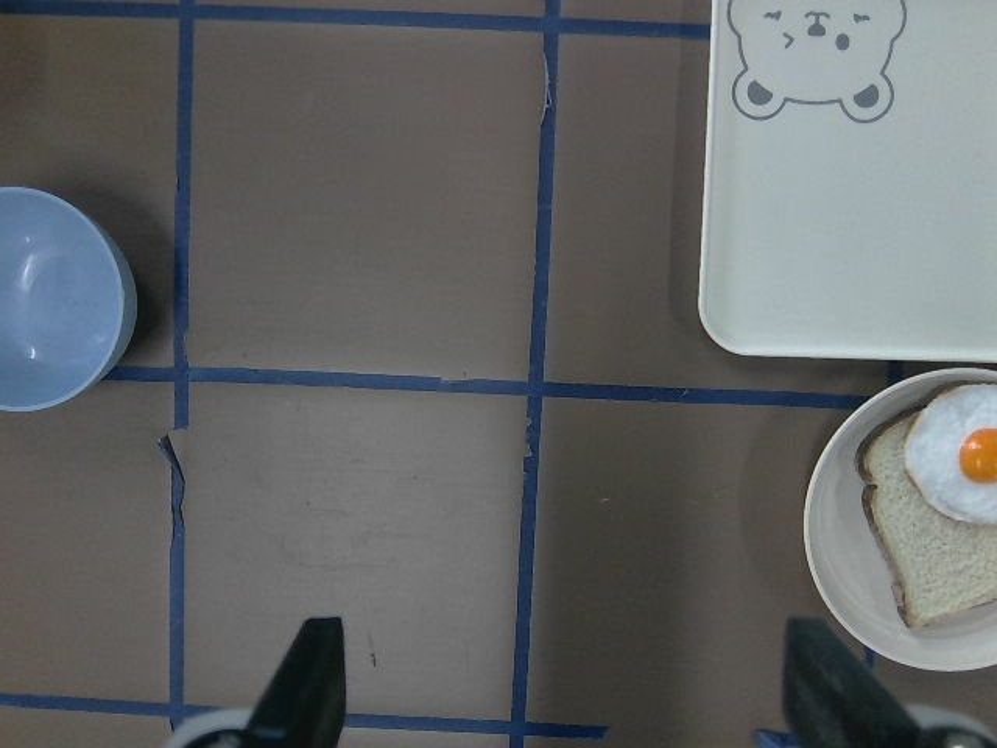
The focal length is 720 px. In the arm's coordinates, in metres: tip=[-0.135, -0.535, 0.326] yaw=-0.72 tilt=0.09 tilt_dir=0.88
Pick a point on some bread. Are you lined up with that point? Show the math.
Bread: at (940, 557)
Spot straight below the gripper: (526, 449)
Gap right in the picture ≈ 0.269 m
Gap up in the picture ≈ -0.074 m
Picture right, in the arm's axes = (cos(yaw), sin(yaw)) = (cos(-0.72), sin(-0.72)) = (0.752, -0.659)
Picture up, in the arm's axes = (-sin(yaw), cos(yaw)) = (0.659, 0.752)
Move = gap right × picture right + gap up × picture up = 0.269 × (0.752, -0.659) + (-0.074) × (0.659, 0.752) = (0.154, -0.233) m
Goal = tip + move = (-0.135, -0.535) + (0.154, -0.233) = (0.019, -0.768) m
Length of the move = √(0.154² + (-0.233)²) = 0.279 m
Lined up (within 0.02 m)? 0.279 ≥ 0.02, so no
